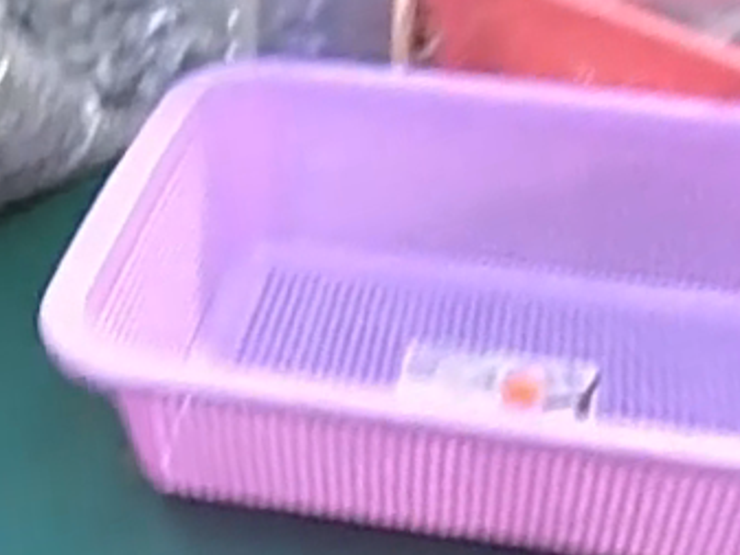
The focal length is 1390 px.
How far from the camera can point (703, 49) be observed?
20.95 inches

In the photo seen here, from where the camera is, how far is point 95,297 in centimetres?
40.8

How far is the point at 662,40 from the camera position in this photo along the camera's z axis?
544 mm

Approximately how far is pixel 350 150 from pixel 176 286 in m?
0.101

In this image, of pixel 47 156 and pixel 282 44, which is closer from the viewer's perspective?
pixel 47 156

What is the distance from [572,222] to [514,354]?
0.062m

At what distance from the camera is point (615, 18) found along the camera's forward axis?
55.6 centimetres

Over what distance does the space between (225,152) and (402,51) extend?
0.085 m

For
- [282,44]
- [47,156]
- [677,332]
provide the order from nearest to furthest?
[677,332] < [47,156] < [282,44]

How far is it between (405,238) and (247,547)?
0.158 metres

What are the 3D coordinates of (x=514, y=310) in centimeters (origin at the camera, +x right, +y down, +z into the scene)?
(5.3, 1.2, 51.2)

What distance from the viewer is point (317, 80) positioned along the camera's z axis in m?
0.524

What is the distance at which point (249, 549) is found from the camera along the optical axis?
1.384ft

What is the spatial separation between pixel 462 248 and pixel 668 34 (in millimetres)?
117

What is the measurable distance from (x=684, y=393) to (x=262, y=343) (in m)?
0.146

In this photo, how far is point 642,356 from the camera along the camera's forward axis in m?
0.495

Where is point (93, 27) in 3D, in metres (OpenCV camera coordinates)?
(-0.122, -0.111, 0.605)

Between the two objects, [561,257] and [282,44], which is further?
[282,44]

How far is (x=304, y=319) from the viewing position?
1.662 ft

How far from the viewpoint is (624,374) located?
488 millimetres

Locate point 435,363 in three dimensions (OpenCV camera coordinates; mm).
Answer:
(23, 30, 493)

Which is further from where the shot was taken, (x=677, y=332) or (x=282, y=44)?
(x=282, y=44)

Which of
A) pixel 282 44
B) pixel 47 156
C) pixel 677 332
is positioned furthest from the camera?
pixel 282 44
